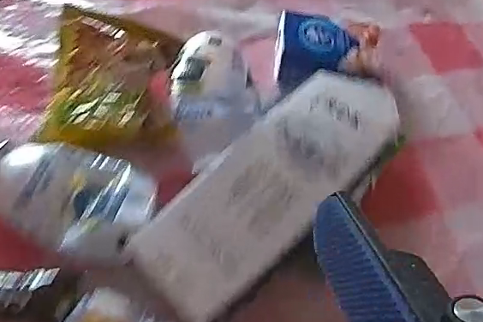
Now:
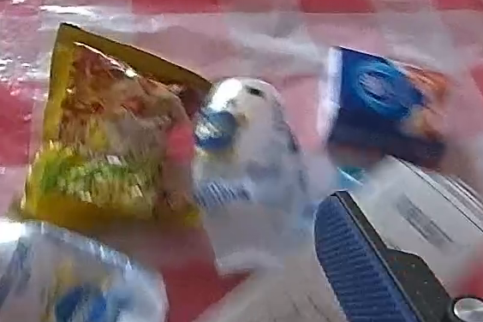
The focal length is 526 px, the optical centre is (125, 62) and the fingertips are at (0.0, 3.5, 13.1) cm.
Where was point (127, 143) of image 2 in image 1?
[120, 84]
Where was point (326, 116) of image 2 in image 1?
[278, 62]
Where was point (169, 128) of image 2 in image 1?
[151, 73]
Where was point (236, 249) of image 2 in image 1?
[207, 152]
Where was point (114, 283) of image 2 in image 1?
[115, 183]
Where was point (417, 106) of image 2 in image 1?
[352, 49]
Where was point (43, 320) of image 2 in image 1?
[61, 213]
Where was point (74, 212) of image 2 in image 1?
[82, 137]
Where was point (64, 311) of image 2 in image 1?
[78, 205]
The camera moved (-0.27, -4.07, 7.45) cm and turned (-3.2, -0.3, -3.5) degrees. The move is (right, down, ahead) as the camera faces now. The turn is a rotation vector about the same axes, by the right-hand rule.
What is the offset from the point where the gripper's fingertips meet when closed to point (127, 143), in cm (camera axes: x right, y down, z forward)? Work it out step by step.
Match in image 1: (120, 84)
Lens distortion: small
Corrected for the turn = (120, 84) rotated by (3.2, 0.3, 3.5) degrees = (122, 54)
Disparity in y = 54 - 143 = -89 px
Pixels from centre = 54 - 62 = -8 px
Depth = (focal length * move down - pixels from centre * move ahead) / disparity = (526 * (-4.07) - (-8) * 7.45) / (-89) = (-2140.82 - (-59.6)) / (-89) = -2081.22 / (-89) = 23.4 cm
Right of the camera = (x - centre x) * depth / focal length = (127 - 125) * 23.4 / 526 = 0.1 cm
Down from the camera = (y - centre y) * depth / focal length = (143 - 62) * 23.4 / 526 = 3.6 cm
From the fingertips = (right, down, depth) - fingertips = (0.1, 3.6, 23.4) - (0.0, 3.5, 13.1) = (0.1, 0.1, 10.3) cm
Between the fingers? no
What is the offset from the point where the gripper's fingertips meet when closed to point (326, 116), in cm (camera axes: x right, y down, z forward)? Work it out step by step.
Match in image 1: (278, 62)
Lens distortion: large, but it has little effect on this depth
Corrected for the turn = (278, 62) rotated by (3.2, 0.3, 3.5) degrees = (282, 42)
Disparity in y = 42 - 116 = -74 px
Pixels from centre = 42 - 62 = -20 px
Depth = (focal length * move down - pixels from centre * move ahead) / disparity = (526 * (-4.07) - (-20) * 7.45) / (-74) = (-2140.82 - (-149)) / (-74) = -1991.82 / (-74) = 26.9 cm
Right of the camera: about 10.9 cm
Down from the camera: about 2.9 cm
From the fingertips = (right, down, depth) - fingertips = (10.9, 2.9, 26.9) - (0.0, 3.5, 13.1) = (10.9, -0.6, 13.8) cm
Between the fingers? no
